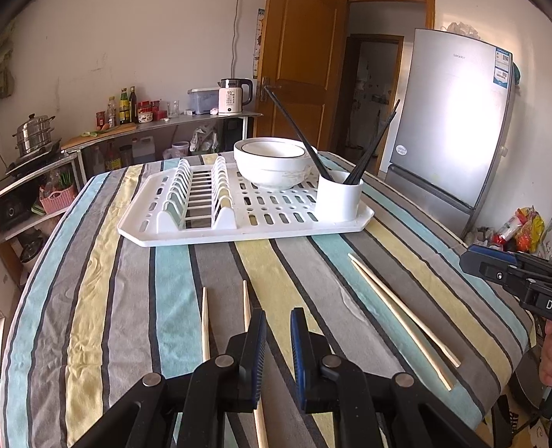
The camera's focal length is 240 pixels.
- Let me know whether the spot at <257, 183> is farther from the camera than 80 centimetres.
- no
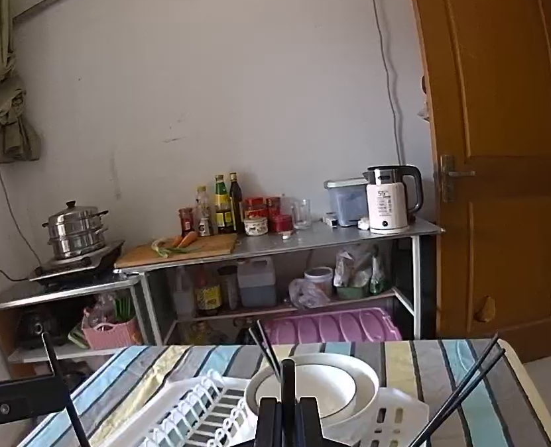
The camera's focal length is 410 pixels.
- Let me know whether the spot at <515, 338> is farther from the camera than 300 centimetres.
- no
